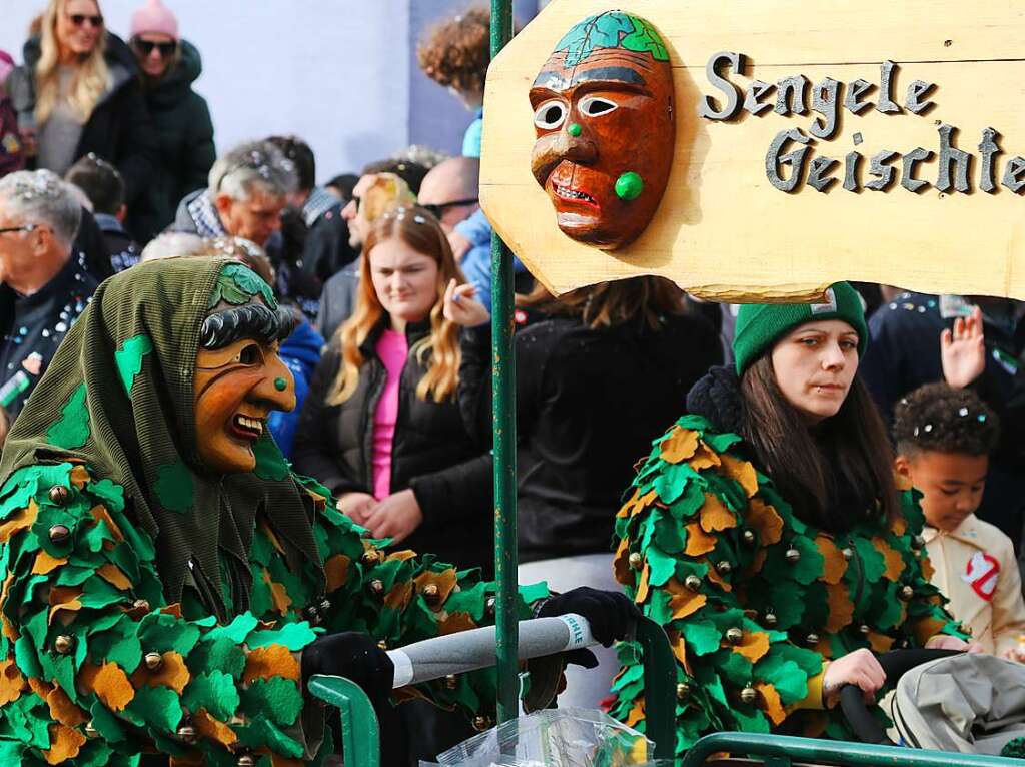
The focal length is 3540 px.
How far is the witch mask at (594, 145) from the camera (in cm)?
534.0
